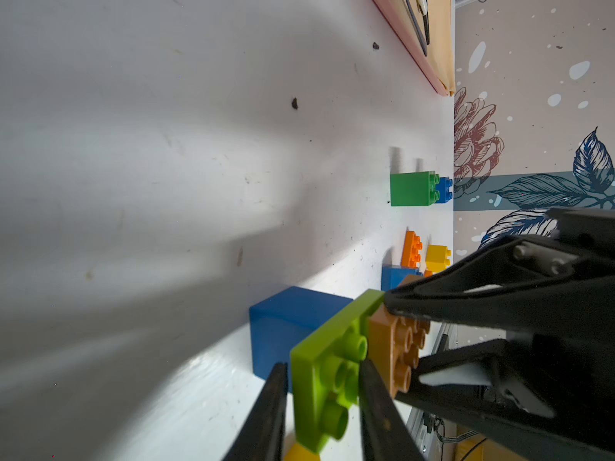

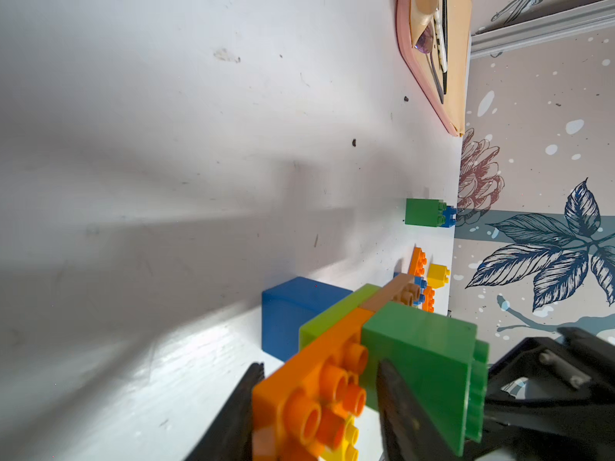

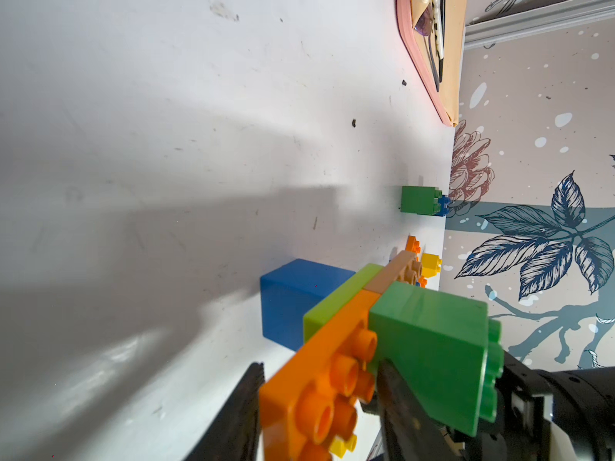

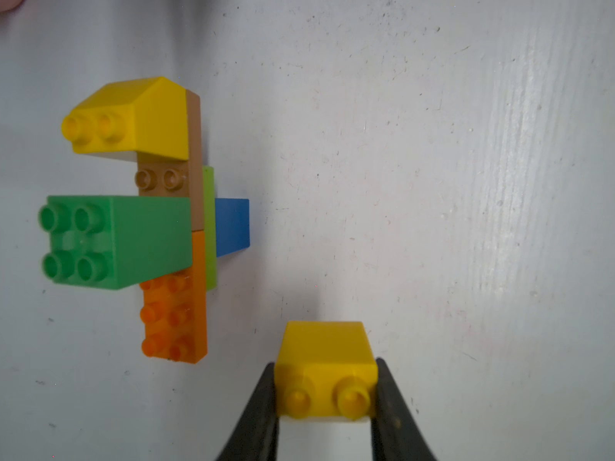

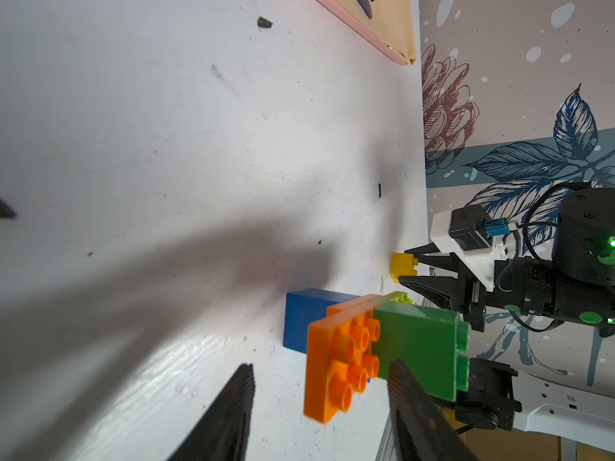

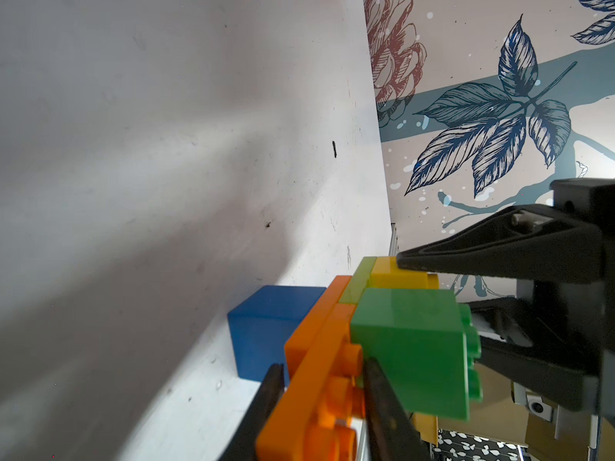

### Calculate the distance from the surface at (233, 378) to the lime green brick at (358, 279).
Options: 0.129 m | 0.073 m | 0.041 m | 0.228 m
0.073 m

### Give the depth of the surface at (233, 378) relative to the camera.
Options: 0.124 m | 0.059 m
0.124 m

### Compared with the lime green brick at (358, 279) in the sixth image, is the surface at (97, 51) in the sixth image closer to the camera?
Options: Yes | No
Yes

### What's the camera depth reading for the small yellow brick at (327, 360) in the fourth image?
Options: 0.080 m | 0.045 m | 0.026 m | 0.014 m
0.080 m

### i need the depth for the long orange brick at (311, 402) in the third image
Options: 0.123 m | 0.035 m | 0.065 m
0.065 m

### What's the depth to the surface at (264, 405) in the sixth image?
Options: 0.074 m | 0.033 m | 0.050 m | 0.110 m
0.074 m

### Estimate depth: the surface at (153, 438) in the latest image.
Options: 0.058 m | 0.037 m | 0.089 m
0.089 m

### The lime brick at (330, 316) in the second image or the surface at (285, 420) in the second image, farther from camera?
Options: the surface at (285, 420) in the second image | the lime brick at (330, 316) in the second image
the lime brick at (330, 316) in the second image

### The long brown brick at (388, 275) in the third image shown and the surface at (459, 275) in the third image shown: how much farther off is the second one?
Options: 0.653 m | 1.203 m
0.653 m

